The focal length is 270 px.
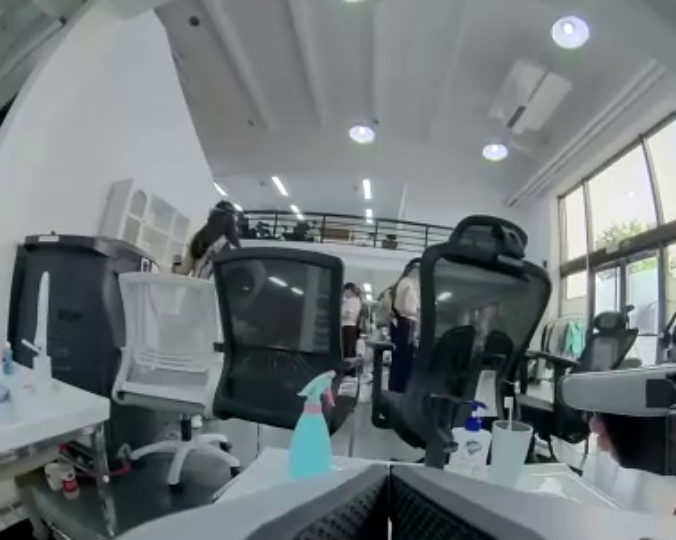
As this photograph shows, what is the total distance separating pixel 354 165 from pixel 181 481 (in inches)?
247.20

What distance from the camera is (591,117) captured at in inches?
129.66

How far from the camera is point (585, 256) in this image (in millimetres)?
3949

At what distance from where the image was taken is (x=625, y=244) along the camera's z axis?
303.1 centimetres

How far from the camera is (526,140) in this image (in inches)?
190.40

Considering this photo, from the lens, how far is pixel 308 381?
0.872 metres

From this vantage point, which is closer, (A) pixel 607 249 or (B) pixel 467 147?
(A) pixel 607 249

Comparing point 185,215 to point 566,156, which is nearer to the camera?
point 185,215

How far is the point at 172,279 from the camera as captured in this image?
0.981 meters

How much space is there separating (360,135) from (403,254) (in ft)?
9.022

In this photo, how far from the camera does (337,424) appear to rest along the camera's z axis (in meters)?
0.821

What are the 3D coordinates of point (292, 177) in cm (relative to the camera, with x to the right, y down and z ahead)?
(-106.0, -212.4, 634.8)

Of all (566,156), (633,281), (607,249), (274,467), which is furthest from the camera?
(566,156)

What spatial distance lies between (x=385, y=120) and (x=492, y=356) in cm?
609.3

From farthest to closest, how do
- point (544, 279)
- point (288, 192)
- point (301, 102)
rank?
point (288, 192)
point (301, 102)
point (544, 279)

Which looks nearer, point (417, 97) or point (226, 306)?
point (226, 306)

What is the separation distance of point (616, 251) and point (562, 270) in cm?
143.9

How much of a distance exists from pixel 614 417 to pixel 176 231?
3.524 m

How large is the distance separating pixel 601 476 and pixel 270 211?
7.056 meters

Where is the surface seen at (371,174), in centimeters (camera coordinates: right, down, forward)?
(70.5, -220.3, 619.4)

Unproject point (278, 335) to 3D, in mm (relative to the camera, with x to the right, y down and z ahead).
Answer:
(-209, 217, 908)

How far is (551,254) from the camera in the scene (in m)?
4.753

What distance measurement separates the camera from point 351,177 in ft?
20.528
